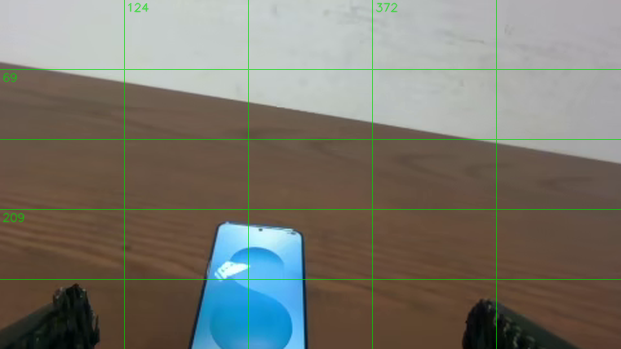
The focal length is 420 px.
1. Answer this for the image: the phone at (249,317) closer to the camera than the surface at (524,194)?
Yes.
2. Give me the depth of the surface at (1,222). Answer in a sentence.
I'd say 0.318 metres.
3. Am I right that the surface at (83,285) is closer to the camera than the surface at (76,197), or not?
Yes.
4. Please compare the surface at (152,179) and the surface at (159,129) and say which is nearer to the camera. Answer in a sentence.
I'd say the surface at (152,179).
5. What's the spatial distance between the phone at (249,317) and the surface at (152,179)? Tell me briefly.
~0.194 metres
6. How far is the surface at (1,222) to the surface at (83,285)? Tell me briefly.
Roughly 0.100 metres in a straight line.
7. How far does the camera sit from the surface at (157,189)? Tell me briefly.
Maybe 0.395 metres.
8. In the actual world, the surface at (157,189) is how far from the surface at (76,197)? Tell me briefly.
0.071 metres or so.
